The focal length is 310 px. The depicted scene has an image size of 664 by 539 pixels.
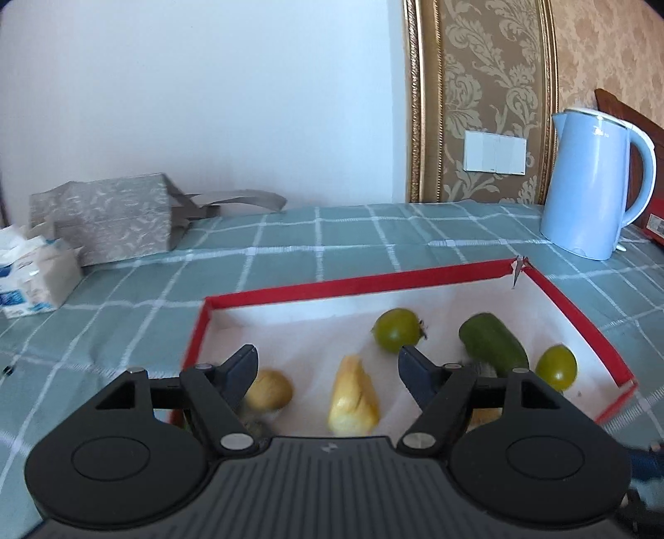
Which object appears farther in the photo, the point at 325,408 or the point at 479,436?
the point at 325,408

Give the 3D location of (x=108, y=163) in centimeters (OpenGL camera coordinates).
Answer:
(-56.4, 28.7, -61.2)

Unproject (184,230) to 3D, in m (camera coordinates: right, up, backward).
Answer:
(-0.236, 0.075, -0.465)

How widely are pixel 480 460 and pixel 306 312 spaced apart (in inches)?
9.08

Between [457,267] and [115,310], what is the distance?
0.377 metres

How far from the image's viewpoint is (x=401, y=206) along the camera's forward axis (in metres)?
0.560

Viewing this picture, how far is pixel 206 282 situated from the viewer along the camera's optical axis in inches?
13.65

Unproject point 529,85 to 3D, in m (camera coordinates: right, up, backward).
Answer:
(0.470, 0.447, -0.509)

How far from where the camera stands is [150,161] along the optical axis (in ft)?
2.063

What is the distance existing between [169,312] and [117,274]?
162 millimetres

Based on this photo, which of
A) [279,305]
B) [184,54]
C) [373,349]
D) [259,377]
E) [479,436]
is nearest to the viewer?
[479,436]

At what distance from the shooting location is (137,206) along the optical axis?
38.5 cm

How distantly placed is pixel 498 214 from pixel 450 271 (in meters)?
0.314

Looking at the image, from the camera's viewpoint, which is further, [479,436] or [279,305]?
[279,305]

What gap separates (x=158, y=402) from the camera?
0.084 metres

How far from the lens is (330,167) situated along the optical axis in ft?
2.235

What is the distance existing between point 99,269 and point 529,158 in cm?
91.2

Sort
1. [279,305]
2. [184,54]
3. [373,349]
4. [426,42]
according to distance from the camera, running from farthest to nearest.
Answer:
1. [184,54]
2. [426,42]
3. [279,305]
4. [373,349]

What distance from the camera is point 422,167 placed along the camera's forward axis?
1.947 feet

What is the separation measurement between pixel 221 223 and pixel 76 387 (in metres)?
0.368

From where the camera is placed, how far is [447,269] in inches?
11.15

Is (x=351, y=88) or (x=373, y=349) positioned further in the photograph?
(x=351, y=88)

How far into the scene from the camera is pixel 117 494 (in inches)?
1.43
